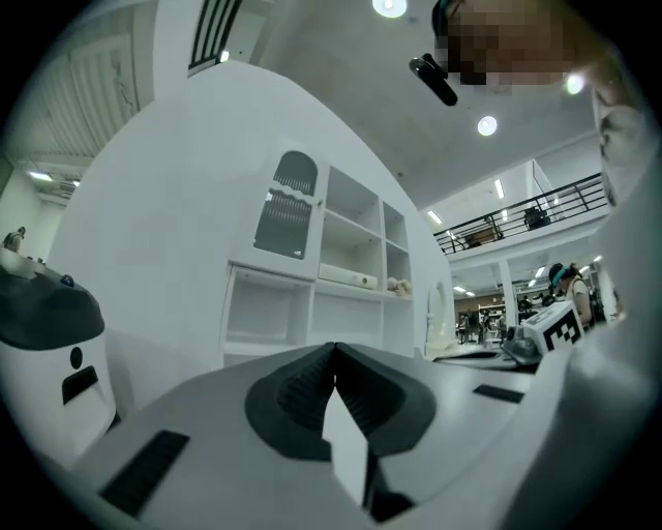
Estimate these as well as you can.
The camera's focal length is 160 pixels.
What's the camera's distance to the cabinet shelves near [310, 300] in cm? 54.0cm
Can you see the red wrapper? no
